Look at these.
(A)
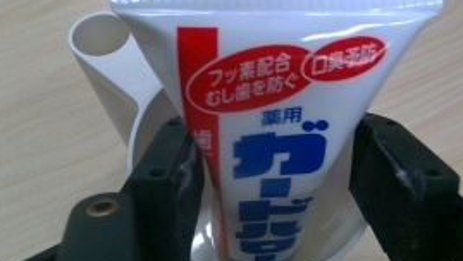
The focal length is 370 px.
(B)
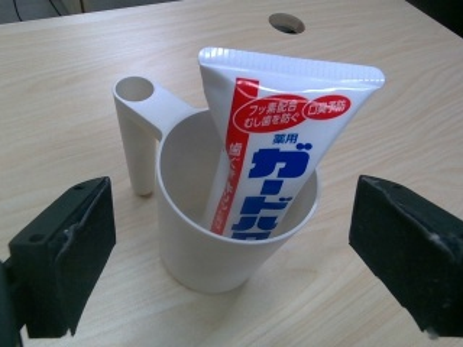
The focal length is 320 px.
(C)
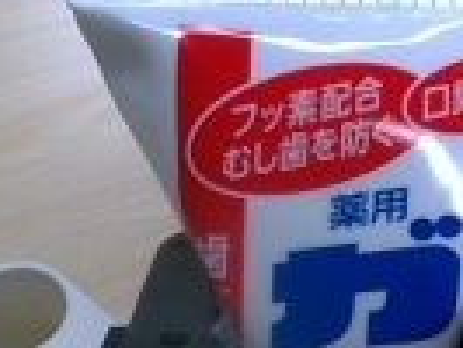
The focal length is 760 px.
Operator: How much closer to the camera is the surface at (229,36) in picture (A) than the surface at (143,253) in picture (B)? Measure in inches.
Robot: 5.8 inches
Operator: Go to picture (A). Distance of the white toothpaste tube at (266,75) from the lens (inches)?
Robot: about 2.5 inches
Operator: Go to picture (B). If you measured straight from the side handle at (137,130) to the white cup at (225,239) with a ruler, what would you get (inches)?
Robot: about 3.3 inches
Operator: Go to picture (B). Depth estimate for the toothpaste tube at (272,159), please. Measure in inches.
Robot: about 4.7 inches
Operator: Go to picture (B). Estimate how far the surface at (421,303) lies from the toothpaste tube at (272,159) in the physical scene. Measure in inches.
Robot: about 2.5 inches
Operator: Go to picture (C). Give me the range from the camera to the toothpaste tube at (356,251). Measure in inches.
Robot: about 3.1 inches
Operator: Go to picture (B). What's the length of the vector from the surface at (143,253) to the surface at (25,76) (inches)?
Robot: about 8.2 inches
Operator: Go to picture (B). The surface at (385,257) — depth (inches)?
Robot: about 3.4 inches
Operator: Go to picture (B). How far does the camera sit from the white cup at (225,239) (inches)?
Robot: about 4.8 inches
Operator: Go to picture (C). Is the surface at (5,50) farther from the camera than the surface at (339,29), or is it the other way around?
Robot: the surface at (5,50)
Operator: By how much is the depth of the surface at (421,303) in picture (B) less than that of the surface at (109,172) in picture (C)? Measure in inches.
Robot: 8.8 inches
